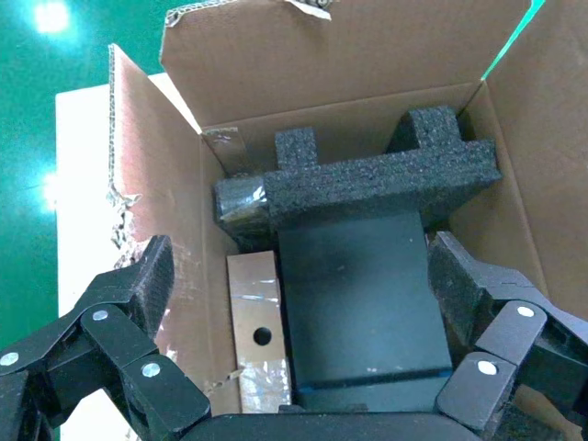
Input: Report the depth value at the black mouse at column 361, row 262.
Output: This photo doesn't show any black mouse.
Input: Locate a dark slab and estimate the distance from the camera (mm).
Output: column 363, row 313, 446 mm
